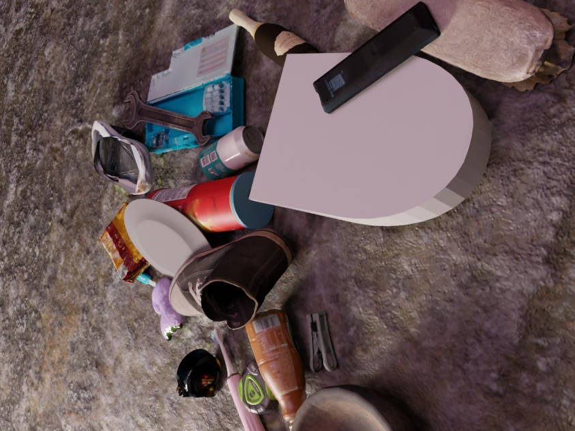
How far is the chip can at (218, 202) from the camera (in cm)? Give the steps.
Opposite edges: (147, 197), (254, 176)
Real size across the view ≈ 16.5 cm
Size in the image = √((254 − 147)² + (197 − 176)²) = 109 px
Focal length ≈ 620 px
Distance = focal length × real size ÷ size in the image = 620 × 16.5 ÷ 109 = 93.9 cm
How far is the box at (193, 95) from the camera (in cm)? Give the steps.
Opposite edges: (236, 26), (150, 150)
Real size across the view ≈ 24.9 cm
Size in the image = √((236 − 150)² + (150 − 26)²) = 151 px
Distance = focal length × real size ÷ size in the image = 620 × 24.9 ÷ 151 = 102.2 cm
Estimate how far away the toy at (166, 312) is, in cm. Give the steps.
Opposite edges: (158, 280), (175, 332)
Real size across the view ≈ 9.1 cm
Size in the image = √((175 − 158)² + (332 − 280)²) = 55 px
Distance = focal length × real size ÷ size in the image = 620 × 9.1 ÷ 55 = 102.6 cm
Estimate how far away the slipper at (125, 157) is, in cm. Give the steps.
Opposite edges: (94, 121), (148, 191)
Real size across the view ≈ 16.2 cm
Size in the image = √((148 − 94)² + (191 − 121)²) = 88 px
Distance = focal length × real size ÷ size in the image = 620 × 16.2 ÷ 88 = 114.1 cm
